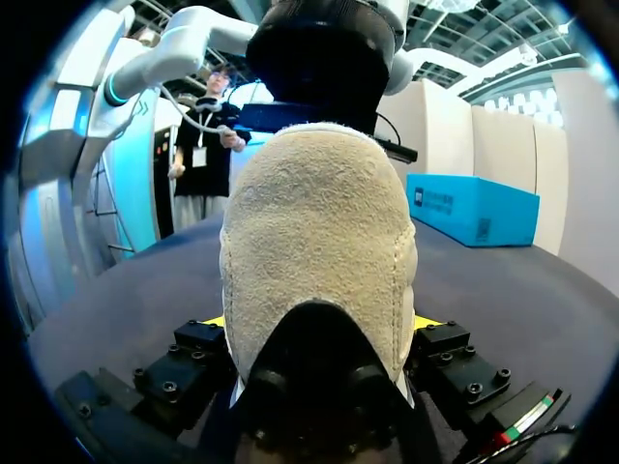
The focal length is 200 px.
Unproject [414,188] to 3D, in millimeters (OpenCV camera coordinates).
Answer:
(289, -154, 584)

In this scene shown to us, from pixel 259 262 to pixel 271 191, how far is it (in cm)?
2.4

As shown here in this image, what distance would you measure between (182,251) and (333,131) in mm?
332

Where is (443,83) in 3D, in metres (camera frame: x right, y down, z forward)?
(3.382, -4.330, 3.705)

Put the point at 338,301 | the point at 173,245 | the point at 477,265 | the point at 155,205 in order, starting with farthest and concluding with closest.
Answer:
the point at 155,205 > the point at 173,245 > the point at 477,265 > the point at 338,301

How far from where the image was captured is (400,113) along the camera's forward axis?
146.0 centimetres

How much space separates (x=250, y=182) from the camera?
2.71 inches

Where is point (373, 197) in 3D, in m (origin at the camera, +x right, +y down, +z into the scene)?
(0.018, -0.014, 0.068)

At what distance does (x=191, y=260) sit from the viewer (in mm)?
258

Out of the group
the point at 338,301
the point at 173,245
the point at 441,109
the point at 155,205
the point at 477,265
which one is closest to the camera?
the point at 338,301

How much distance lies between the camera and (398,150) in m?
0.121

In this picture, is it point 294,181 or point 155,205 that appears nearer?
point 294,181

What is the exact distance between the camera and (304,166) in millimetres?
65

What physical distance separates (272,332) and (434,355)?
0.064 meters

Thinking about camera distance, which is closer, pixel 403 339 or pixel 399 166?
pixel 403 339

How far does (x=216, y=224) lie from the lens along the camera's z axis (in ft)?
1.523

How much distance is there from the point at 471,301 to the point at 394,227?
18.3 cm

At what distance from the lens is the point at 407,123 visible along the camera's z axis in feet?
4.769

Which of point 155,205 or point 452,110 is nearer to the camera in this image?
point 452,110

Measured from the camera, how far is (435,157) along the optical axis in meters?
1.457

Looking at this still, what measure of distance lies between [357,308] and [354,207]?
0.033 metres

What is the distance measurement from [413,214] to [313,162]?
0.613 m

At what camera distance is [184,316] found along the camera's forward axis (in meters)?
0.143
